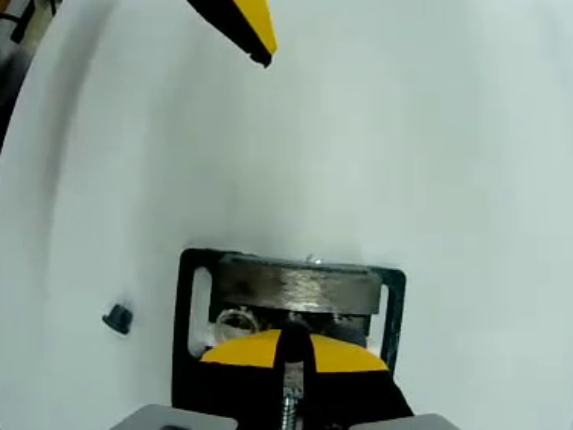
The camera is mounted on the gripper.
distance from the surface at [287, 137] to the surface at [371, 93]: 7 centimeters
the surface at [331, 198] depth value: 20 centimeters
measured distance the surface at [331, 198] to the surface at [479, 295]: 13 centimeters
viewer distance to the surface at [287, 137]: 21 centimeters
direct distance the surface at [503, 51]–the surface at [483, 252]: 19 centimeters
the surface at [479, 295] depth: 20 centimeters
